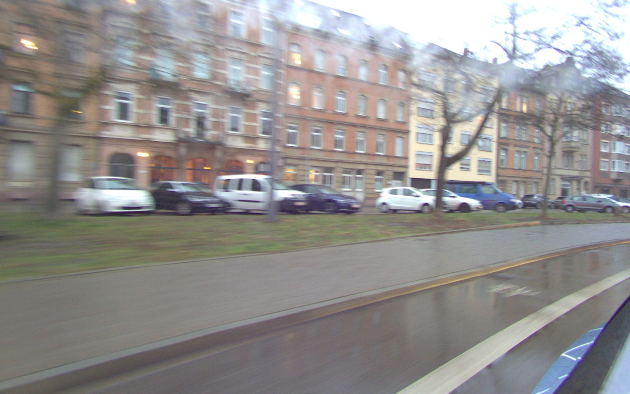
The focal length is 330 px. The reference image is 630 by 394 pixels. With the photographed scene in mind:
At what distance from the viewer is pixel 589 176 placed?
4619 centimetres

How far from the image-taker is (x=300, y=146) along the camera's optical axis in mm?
28203

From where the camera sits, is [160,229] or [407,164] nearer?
[160,229]

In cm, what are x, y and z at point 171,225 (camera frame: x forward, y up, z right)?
(947, -89, -406)

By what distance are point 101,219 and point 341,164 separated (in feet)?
72.8

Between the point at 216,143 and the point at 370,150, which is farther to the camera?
the point at 370,150

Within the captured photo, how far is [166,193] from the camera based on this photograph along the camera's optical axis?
13630 millimetres

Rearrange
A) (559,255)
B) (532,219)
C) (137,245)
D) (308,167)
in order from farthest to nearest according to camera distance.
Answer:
(308,167)
(532,219)
(559,255)
(137,245)

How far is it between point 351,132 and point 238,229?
22824mm

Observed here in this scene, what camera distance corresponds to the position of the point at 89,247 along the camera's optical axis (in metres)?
6.68

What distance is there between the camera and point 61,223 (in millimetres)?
8460

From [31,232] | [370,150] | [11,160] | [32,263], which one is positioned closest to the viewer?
[32,263]

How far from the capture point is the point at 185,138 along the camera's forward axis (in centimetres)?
2383

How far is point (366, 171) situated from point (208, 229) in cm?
2390

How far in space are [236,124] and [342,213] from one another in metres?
16.7

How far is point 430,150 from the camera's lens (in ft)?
113

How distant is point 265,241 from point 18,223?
253 inches

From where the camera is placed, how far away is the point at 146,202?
12.2 meters

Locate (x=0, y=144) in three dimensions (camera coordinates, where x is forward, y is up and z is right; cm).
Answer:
(1991, 288, -1895)

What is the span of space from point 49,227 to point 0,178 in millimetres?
17151

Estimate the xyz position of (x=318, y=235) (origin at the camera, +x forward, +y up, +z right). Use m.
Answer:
(9.24, -1.15, 0.23)

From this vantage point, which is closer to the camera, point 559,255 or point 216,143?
point 559,255

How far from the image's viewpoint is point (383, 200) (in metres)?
18.9
